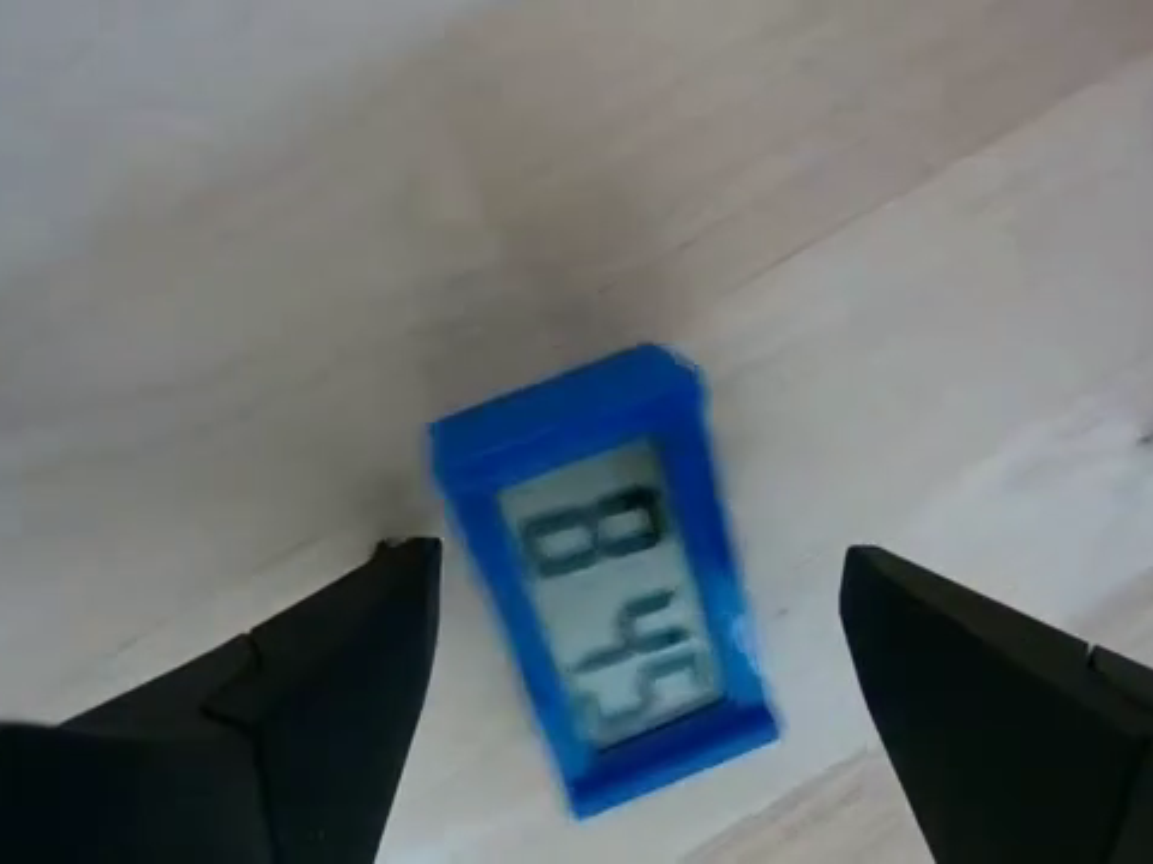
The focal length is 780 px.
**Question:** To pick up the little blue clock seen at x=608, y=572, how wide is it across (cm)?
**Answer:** Close to 3.4 cm.

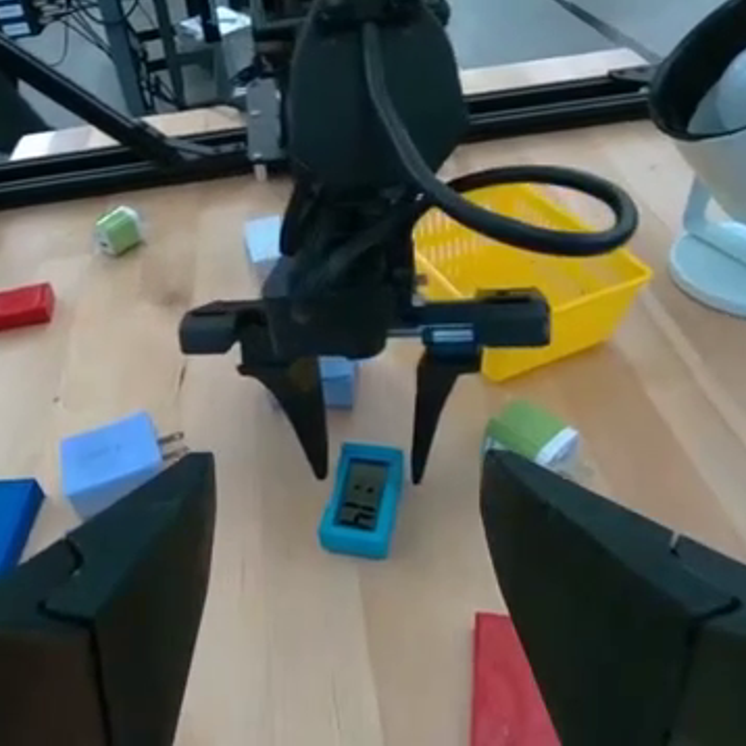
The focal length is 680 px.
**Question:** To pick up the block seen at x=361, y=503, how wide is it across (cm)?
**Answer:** Close to 3.7 cm.

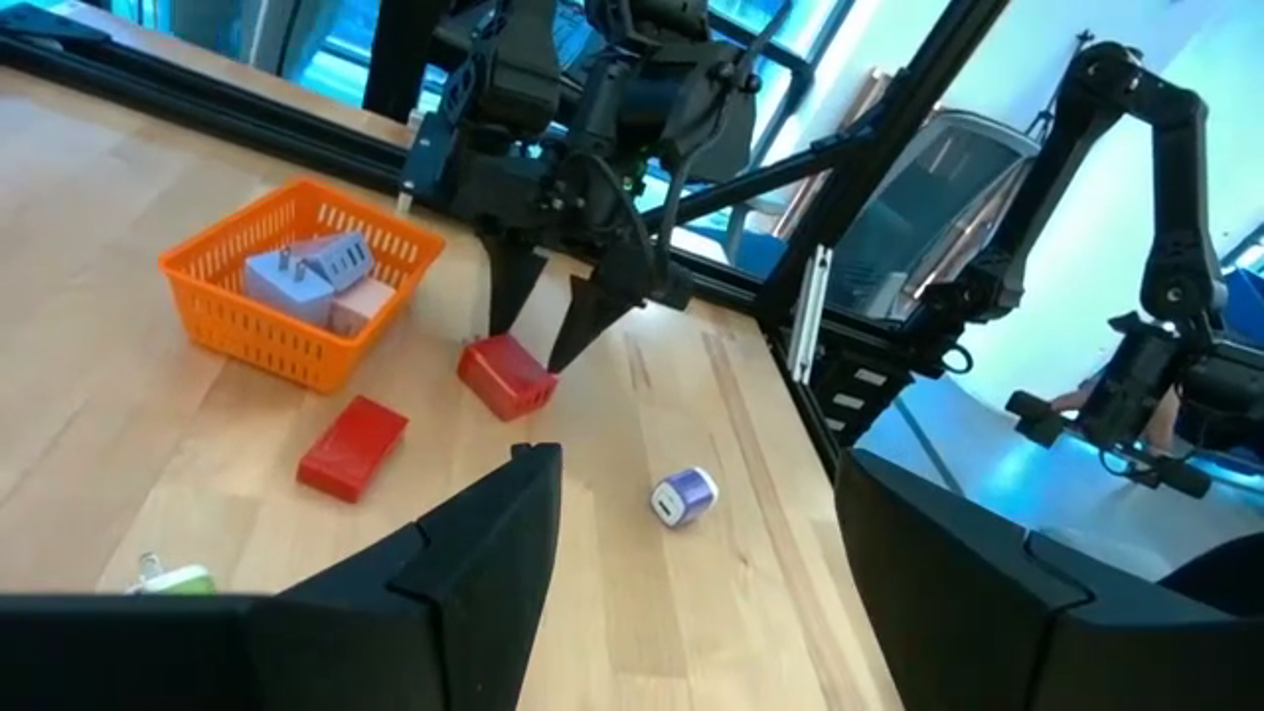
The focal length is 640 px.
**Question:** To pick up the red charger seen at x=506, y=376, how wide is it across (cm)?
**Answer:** Close to 6.6 cm.

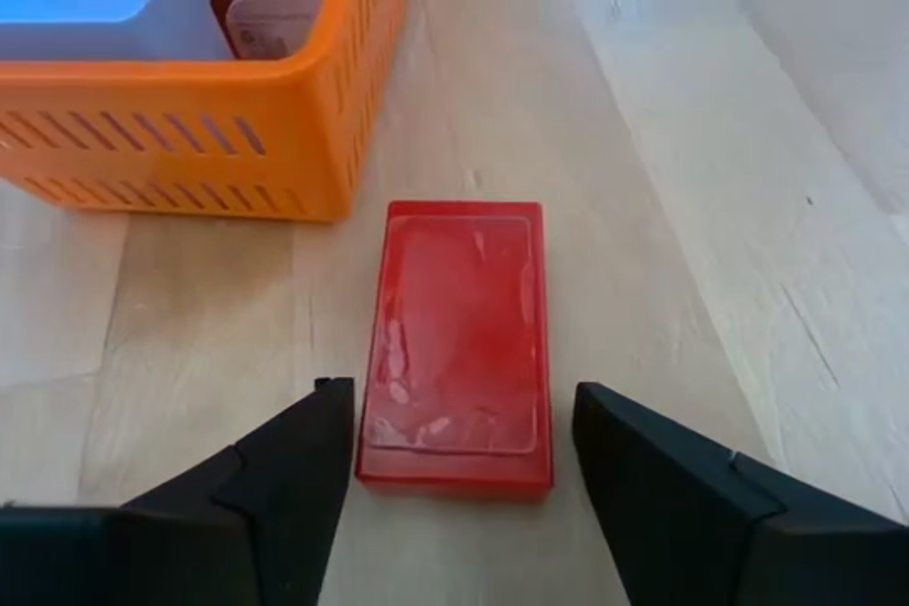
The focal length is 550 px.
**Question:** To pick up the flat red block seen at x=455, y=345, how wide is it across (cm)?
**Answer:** Close to 3.4 cm.

